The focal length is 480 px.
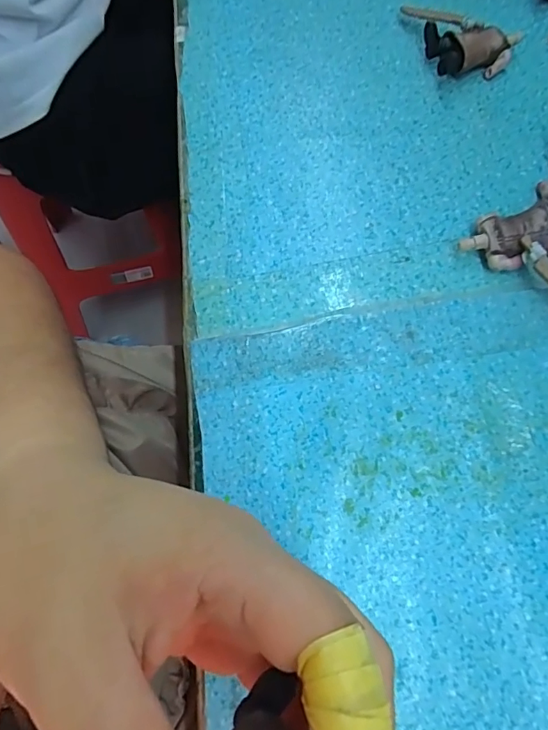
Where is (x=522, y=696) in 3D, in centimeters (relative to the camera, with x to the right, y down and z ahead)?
(9.7, 12.9, 18.7)

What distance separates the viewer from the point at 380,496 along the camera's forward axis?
216 millimetres

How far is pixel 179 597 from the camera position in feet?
0.37

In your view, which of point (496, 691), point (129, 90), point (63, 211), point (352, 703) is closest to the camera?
point (352, 703)

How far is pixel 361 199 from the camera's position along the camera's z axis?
0.28m

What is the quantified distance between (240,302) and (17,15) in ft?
1.45

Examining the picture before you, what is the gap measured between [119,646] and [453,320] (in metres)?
0.20

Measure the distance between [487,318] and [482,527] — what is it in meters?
0.10

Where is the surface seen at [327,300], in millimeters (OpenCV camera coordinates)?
(28, -34, 253)

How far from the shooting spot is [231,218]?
275 mm

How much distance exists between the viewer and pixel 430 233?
0.27 m

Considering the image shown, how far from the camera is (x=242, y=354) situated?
24.3 cm

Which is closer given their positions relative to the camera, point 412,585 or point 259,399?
point 412,585

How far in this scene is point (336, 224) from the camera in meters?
0.27

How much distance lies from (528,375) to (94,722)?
0.22 metres

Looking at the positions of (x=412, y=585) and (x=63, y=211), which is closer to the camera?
(x=412, y=585)

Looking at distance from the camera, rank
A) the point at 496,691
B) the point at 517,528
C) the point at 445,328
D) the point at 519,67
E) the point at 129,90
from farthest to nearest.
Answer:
the point at 129,90 → the point at 519,67 → the point at 445,328 → the point at 517,528 → the point at 496,691

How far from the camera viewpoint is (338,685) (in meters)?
0.10

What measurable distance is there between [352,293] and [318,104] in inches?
5.37

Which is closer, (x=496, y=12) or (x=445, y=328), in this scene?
(x=445, y=328)

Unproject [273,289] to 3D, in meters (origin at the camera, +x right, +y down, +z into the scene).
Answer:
(0.000, -0.041, 0.258)

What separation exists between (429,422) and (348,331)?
60 mm

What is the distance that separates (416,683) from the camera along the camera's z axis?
19.0cm
